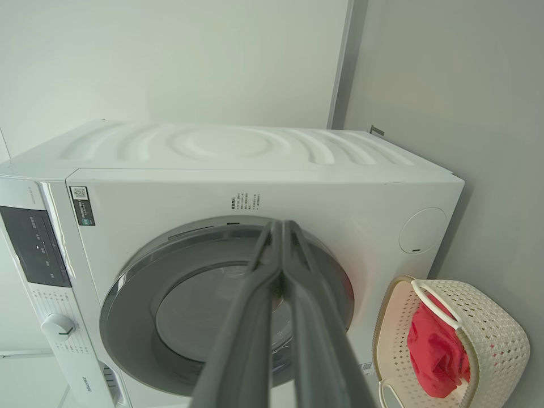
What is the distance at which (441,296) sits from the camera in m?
0.394

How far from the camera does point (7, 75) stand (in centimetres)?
77.0

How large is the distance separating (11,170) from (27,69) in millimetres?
669

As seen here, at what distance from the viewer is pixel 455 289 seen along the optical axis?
42.1cm

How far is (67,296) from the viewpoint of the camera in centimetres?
41.1

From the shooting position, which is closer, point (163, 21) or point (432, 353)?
point (432, 353)

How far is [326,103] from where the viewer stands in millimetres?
946

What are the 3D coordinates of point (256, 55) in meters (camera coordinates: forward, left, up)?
(0.858, 0.049, 0.460)

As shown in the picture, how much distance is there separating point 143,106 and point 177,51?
19.6 centimetres

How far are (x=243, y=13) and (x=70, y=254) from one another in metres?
0.783

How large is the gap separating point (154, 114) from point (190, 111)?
0.111m

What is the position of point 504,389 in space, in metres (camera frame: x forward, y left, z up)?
(0.350, -0.305, -0.244)

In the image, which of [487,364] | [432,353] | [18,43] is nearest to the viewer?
[487,364]

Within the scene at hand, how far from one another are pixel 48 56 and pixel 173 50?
0.350m

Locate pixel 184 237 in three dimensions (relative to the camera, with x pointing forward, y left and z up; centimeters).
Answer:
(34.3, 10.8, -4.2)

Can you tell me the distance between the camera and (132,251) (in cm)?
37.4

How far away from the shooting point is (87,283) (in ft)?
1.311

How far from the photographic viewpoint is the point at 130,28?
0.758m

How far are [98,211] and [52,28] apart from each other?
0.735m

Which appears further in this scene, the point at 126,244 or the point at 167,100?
the point at 167,100

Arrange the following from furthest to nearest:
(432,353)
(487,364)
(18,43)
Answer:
1. (18,43)
2. (432,353)
3. (487,364)

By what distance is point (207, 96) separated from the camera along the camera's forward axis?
0.870 meters

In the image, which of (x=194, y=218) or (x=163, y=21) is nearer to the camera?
(x=194, y=218)
